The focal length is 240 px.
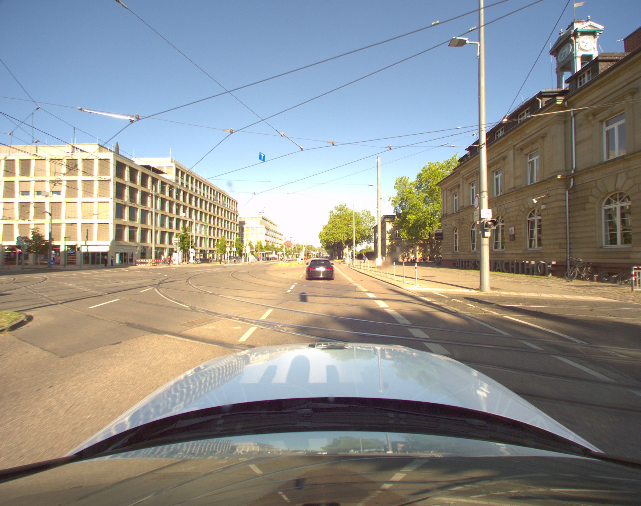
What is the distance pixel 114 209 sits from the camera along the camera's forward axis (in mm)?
41891

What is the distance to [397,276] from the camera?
16.9 meters

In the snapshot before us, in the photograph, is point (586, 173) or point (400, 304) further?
point (586, 173)

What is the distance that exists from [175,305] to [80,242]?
50394 millimetres

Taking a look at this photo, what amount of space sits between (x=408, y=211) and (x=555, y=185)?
37011 millimetres

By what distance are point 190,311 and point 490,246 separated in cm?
2235

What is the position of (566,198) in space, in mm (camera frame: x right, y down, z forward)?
(14162, -3097, 14056)

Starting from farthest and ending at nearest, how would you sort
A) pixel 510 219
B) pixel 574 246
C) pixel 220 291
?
pixel 510 219, pixel 574 246, pixel 220 291

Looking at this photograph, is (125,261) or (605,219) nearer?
(605,219)

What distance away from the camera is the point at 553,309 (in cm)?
652

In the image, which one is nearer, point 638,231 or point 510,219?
point 638,231

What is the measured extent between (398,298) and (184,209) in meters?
68.1

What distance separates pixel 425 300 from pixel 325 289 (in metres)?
4.24

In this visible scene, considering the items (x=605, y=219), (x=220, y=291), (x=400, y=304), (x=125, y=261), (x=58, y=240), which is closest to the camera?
(x=400, y=304)

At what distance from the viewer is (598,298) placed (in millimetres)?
8087

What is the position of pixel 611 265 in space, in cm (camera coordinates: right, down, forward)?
(1416, 69, 1185)

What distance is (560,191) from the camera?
14.1 metres

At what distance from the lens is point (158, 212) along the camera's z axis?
5270 centimetres

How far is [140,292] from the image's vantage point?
1048 centimetres

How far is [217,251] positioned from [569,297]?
72.7m

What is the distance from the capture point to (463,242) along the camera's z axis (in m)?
24.2

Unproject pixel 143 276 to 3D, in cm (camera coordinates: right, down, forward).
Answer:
(-1471, 199, 1944)

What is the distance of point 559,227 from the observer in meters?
14.1
